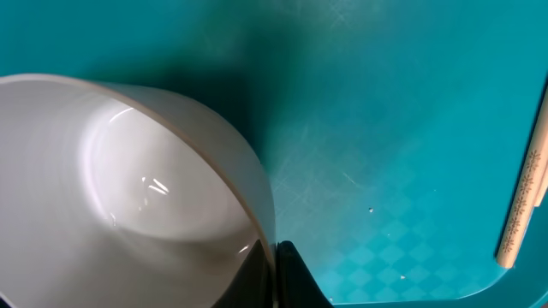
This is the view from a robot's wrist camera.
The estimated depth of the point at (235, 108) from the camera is 13.1cm.
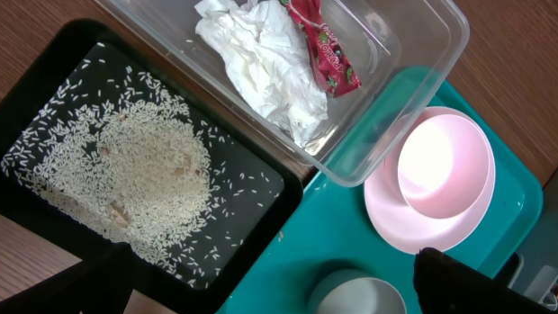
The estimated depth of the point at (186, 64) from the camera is 30.1cm.
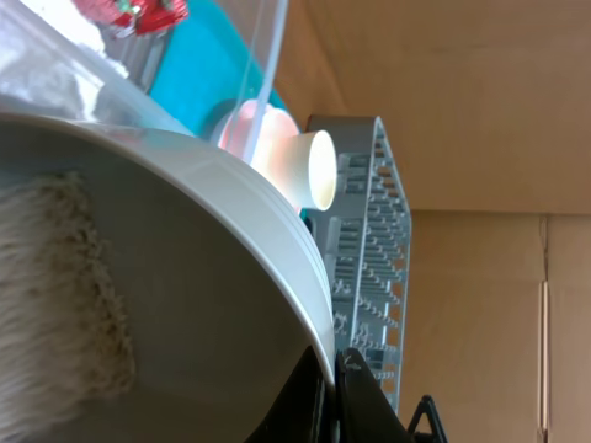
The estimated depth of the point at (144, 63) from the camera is 28.5cm.
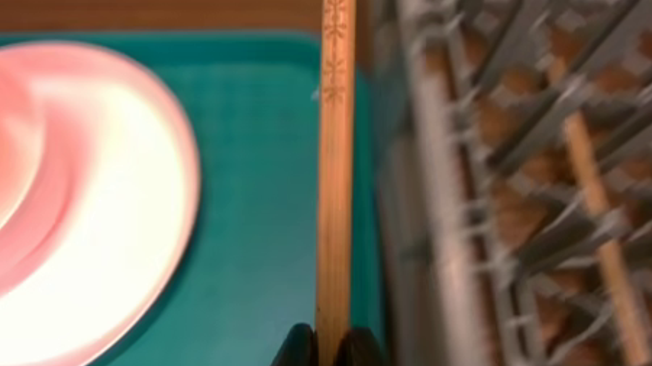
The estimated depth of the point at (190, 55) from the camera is 27.5cm.
